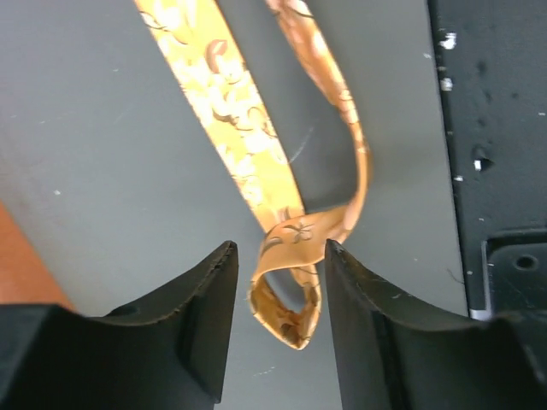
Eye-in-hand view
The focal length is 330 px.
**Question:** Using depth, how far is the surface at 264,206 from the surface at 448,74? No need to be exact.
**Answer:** About 4 inches.

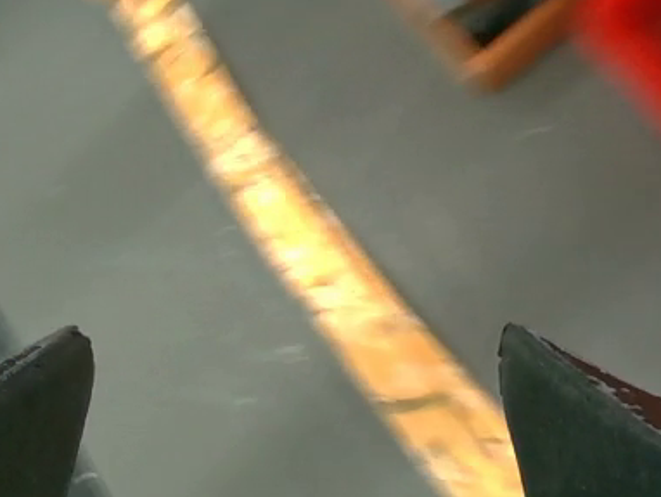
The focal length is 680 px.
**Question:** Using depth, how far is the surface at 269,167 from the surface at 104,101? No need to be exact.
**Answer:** About 5 inches.

